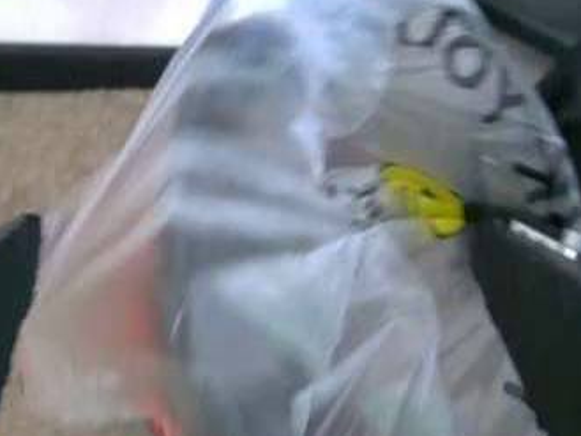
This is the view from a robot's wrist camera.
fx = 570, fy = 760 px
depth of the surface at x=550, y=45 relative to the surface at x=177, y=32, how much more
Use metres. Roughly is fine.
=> 0.55 meters
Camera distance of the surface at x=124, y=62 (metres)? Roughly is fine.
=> 0.64 meters
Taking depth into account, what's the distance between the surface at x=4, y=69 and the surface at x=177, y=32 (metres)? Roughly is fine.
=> 0.19 meters
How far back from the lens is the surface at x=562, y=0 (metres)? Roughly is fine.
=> 1.28 meters
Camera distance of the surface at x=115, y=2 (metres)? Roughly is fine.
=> 0.58 meters
